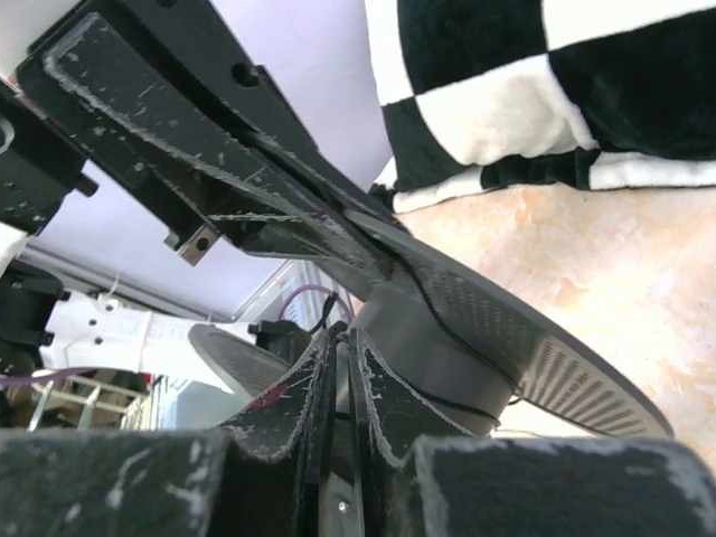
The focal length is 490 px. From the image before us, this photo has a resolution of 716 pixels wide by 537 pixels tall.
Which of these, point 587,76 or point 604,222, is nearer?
point 587,76

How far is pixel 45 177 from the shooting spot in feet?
0.806

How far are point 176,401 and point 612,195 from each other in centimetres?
84.5

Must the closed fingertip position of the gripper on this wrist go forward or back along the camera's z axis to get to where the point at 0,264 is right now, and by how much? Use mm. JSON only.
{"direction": "forward", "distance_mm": 176}

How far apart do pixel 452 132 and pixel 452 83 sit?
2.16 inches

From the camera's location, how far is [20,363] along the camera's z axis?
1.374 ft

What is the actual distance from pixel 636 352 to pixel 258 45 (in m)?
0.535

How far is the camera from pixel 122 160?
16.7 cm

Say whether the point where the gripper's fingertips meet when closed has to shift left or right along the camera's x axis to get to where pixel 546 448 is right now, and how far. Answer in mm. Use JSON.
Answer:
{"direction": "right", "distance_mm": 17}

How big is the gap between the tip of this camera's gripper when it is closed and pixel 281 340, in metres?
0.382

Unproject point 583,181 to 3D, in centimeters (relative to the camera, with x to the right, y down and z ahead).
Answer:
(21.7, -8.4, 46.6)

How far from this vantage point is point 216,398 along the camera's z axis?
2.743 feet

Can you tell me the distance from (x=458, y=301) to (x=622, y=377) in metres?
0.053

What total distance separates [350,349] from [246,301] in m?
0.792

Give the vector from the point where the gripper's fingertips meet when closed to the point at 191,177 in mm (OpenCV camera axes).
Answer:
(-58, -56, 33)

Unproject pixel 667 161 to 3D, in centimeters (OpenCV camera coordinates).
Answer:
(26.4, -9.1, 41.0)

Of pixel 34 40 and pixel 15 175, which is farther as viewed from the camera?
pixel 15 175

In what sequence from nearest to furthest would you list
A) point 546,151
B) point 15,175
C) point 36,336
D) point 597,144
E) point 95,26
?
point 95,26
point 15,175
point 36,336
point 597,144
point 546,151

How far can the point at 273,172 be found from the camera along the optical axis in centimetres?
15.7

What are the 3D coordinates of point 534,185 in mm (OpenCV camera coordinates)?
(190, -90, 523)

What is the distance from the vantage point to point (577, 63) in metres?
0.361

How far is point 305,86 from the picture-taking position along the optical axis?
0.650 m

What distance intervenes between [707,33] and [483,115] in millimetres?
178

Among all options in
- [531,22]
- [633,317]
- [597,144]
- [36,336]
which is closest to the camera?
[531,22]

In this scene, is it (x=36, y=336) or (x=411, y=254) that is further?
(x=36, y=336)

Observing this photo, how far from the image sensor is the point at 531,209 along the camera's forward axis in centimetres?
51.4

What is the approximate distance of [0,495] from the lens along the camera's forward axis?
0.030 metres
